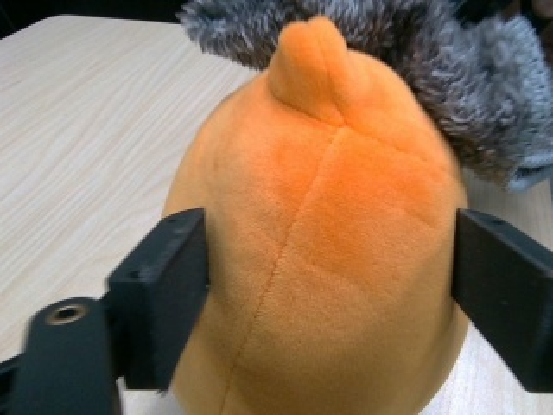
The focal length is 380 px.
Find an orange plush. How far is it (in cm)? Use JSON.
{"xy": [318, 172], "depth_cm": 8.4}
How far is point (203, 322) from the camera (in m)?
0.091
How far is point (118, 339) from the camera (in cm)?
6.4
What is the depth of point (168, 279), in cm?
6.9
